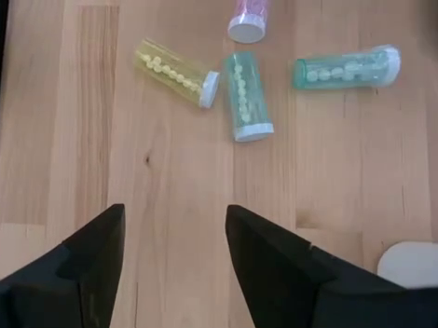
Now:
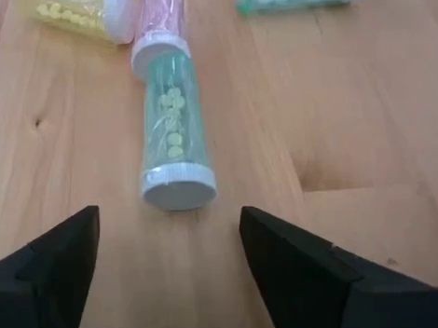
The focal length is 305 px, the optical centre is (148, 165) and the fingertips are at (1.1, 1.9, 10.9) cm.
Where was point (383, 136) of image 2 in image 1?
[351, 200]
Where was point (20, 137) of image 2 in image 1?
[137, 169]
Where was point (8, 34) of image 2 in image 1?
[121, 78]
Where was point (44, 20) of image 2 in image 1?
[147, 69]
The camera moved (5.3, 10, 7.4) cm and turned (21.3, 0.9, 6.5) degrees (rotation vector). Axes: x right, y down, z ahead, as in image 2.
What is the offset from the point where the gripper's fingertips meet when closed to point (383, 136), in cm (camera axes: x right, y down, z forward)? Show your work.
In image 1: (351, 200)
Lens distortion: small
With the camera's turn undone = (351, 200) rotated by (-21.3, -0.9, -6.5) degrees = (375, 298)
Parallax in y = 298 - 136 = 162 px
Pixels from centre = 298 - 165 = 133 px
Depth = (focal length * move down - pixels from centre * move ahead) / parallax = (305 * 10 - 133 * 7.4) / 162 = (3050 - 984.2) / 162 = 2065.8 / 162 = 12.8 cm
Right of the camera = (x - centre x) * depth / focal length = (383 - 148) * 12.8 / 305 = 9.9 cm
Down from the camera = (y - centre y) * depth / focal length = (136 - 165) * 12.8 / 305 = -1.2 cm
Offset = (right, down, depth) - fingertips = (9.9, -1.2, 12.8) - (1.1, 1.9, 10.9) = (8.8, -3.1, 1.9) cm
Between the fingers? no
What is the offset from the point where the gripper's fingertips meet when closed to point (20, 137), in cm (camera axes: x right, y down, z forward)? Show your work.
In image 1: (137, 169)
Lens distortion: small
With the camera's turn undone = (137, 169) rotated by (-21.3, -0.9, -6.5) degrees = (138, 290)
Parallax in y = 290 - 137 = 153 px
Pixels from centre = 290 - 165 = 125 px
Depth = (focal length * move down - pixels from centre * move ahead) / parallax = (305 * 10 - 125 * 7.4) / 153 = (3050 - 925) / 153 = 2125 / 153 = 13.9 cm
Right of the camera = (x - centre x) * depth / focal length = (20 - 148) * 13.9 / 305 = -5.8 cm
Down from the camera = (y - centre y) * depth / focal length = (137 - 165) * 13.9 / 305 = -1.3 cm
Offset = (right, down, depth) - fingertips = (-5.8, -1.3, 13.9) - (1.1, 1.9, 10.9) = (-6.9, -3.2, 3.0) cm
Between the fingers? no
